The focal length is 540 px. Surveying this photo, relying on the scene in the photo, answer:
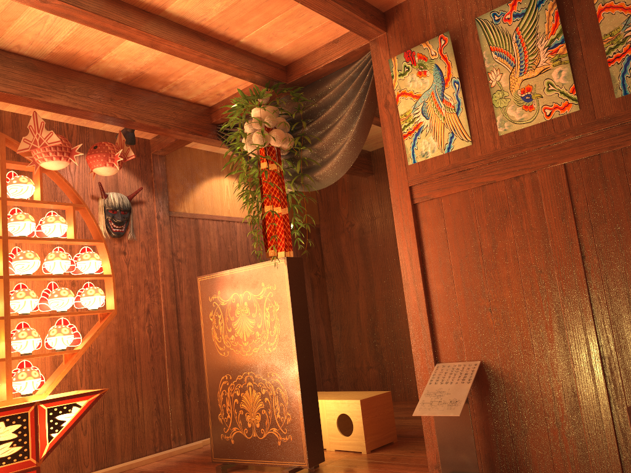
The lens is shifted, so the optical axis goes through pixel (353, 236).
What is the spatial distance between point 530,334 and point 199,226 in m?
3.19

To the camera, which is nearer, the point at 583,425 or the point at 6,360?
the point at 583,425

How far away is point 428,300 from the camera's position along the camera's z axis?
287 centimetres

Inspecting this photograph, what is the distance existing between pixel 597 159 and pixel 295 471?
229 cm

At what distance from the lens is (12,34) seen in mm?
2875

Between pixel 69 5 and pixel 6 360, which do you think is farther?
pixel 6 360

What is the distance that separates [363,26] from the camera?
2987mm

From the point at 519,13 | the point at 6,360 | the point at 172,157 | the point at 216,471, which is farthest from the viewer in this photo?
the point at 172,157

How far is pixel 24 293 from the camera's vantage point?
3022mm

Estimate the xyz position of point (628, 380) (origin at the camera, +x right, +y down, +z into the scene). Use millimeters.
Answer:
(1142, 601, 2265)

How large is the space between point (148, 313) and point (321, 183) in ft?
6.10

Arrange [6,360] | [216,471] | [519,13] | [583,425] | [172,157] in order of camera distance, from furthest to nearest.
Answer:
[172,157], [216,471], [6,360], [519,13], [583,425]

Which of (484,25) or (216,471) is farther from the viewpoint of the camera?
(216,471)

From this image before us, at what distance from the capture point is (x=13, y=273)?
3.11m

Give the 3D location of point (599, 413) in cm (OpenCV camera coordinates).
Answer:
(105, 76, 232)

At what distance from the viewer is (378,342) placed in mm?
5504

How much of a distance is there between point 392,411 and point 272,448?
0.88 meters

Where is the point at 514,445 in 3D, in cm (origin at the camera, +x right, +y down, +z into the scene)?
(75, 98, 255)

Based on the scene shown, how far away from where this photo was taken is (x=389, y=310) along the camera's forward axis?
17.8 ft

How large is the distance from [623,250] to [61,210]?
3607mm

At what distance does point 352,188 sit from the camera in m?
5.79

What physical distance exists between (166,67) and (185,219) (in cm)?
160

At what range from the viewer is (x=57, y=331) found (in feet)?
10.3
